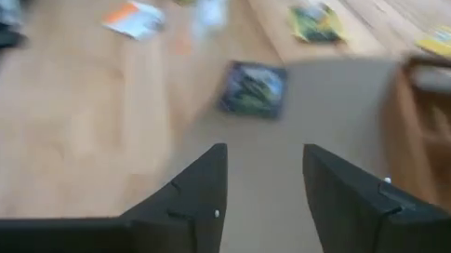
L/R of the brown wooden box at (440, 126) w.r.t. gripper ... right
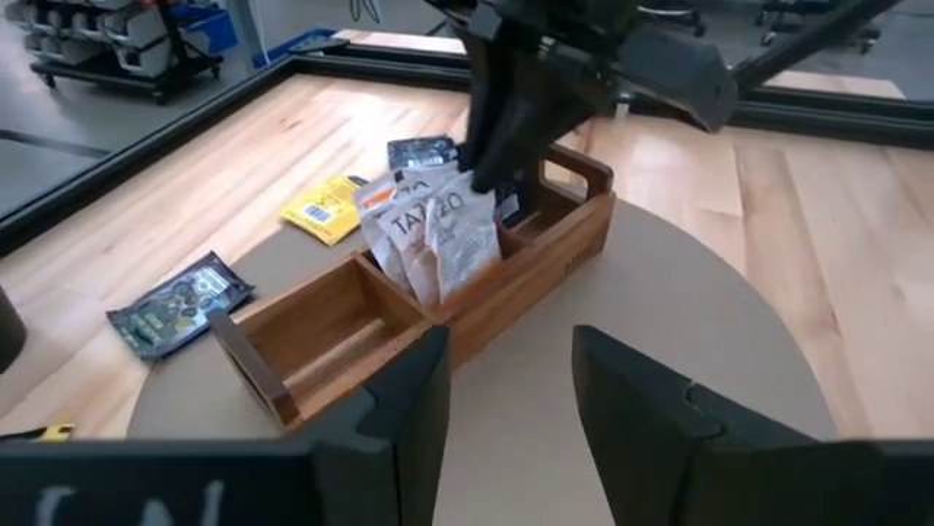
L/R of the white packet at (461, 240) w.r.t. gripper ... left
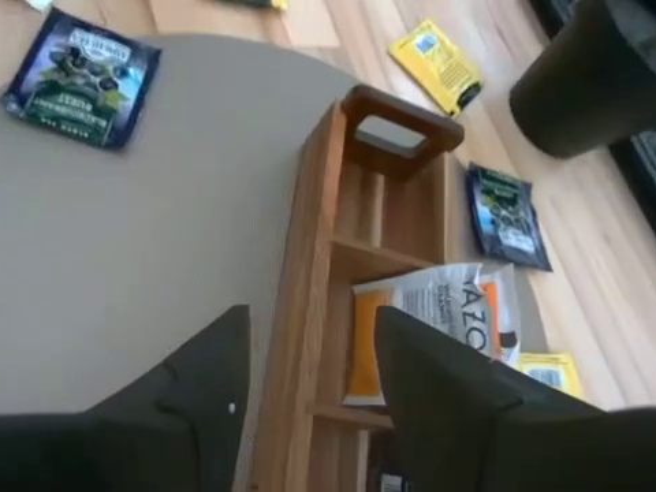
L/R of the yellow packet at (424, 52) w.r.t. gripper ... right
